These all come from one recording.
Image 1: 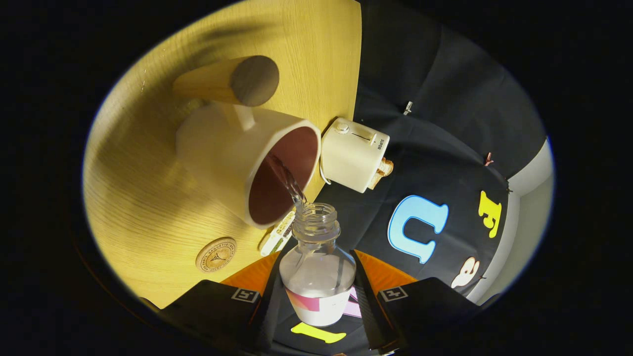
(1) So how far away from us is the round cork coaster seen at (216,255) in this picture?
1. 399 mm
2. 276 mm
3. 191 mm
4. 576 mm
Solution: 3
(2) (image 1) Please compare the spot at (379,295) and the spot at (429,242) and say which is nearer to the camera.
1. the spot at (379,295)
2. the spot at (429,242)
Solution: 1
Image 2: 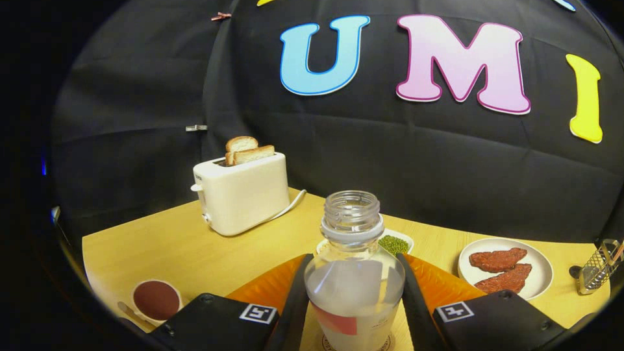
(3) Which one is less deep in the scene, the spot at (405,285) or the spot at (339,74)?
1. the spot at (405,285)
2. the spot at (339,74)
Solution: 1
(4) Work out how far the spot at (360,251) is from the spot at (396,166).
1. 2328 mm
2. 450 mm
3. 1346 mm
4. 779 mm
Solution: 2
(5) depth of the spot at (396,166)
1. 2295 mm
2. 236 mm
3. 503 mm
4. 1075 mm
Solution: 3
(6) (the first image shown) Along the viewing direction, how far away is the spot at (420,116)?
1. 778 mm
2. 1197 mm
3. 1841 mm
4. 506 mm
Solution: 1
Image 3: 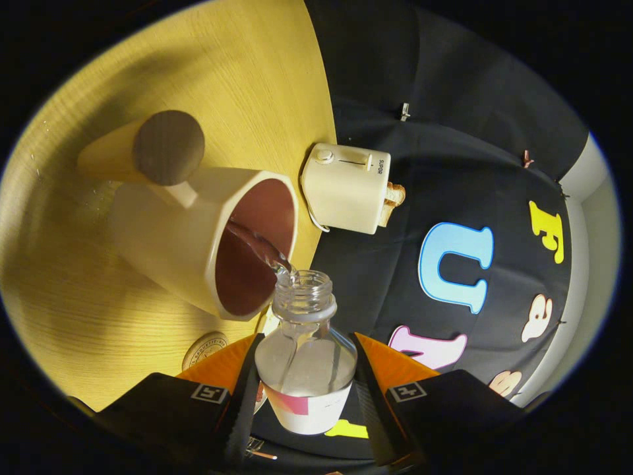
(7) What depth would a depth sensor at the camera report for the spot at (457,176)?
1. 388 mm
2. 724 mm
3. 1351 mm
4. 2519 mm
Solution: 2
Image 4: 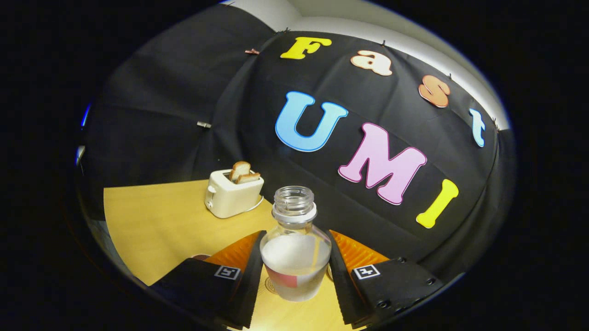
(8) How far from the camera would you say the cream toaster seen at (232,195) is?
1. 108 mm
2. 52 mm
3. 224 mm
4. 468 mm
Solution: 4
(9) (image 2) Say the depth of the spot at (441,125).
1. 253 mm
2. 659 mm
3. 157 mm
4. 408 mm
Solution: 4
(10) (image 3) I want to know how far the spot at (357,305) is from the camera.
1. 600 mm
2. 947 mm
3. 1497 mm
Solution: 1
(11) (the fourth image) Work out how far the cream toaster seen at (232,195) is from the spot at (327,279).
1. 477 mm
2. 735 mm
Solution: 1
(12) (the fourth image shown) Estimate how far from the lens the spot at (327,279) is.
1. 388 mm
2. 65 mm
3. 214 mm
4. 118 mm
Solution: 1
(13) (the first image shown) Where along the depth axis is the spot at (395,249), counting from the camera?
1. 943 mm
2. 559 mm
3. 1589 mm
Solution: 2
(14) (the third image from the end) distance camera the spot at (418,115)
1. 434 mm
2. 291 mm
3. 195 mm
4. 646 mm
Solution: 1
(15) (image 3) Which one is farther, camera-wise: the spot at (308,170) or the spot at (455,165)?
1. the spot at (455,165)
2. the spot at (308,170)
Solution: 1
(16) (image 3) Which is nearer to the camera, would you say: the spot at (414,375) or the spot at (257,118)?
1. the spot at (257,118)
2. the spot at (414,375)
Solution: 2
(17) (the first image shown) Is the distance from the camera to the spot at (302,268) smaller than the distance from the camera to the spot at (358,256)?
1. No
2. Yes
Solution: 2
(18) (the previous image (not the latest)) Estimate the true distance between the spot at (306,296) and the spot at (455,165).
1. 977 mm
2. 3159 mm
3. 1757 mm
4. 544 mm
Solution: 1
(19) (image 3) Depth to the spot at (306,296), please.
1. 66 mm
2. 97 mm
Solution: 2
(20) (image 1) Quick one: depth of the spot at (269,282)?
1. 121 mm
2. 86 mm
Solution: 2
